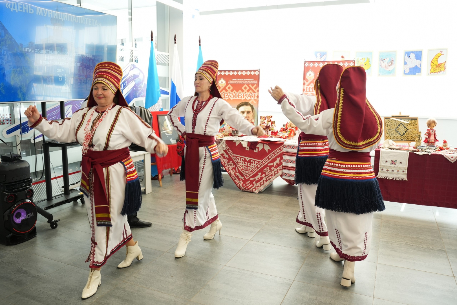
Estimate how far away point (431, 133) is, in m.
4.047
